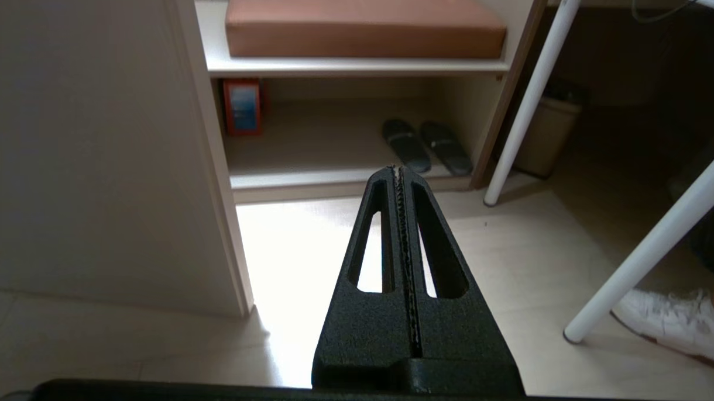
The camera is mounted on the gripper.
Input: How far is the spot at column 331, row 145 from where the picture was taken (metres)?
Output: I'd estimate 1.278 m.
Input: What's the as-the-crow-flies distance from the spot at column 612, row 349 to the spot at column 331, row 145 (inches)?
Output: That's roughly 37.6 in.
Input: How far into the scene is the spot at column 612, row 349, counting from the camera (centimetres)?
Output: 88.3 cm from the camera.
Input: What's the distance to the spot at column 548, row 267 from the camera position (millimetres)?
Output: I'd say 1051 mm.
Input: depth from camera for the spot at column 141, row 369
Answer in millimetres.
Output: I'd estimate 796 mm.
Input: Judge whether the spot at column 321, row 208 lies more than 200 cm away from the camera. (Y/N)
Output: N.
